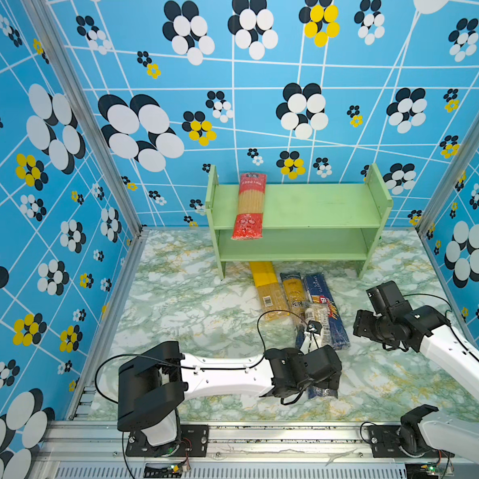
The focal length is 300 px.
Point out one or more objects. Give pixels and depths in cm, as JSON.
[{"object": "dark blue spaghetti box", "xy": [316, 291], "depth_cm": 99.3}, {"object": "aluminium base rail", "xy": [245, 454], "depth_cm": 73.7}]
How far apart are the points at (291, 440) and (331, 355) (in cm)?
32.6
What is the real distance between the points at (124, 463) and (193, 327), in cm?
37.5
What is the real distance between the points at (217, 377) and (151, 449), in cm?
31.2
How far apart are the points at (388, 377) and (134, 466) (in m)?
0.702
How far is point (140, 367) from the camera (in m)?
0.460
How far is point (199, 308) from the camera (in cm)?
100.2
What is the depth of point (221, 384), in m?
0.478
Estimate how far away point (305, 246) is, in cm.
100.2
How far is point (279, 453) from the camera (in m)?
0.737
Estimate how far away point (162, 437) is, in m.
0.609
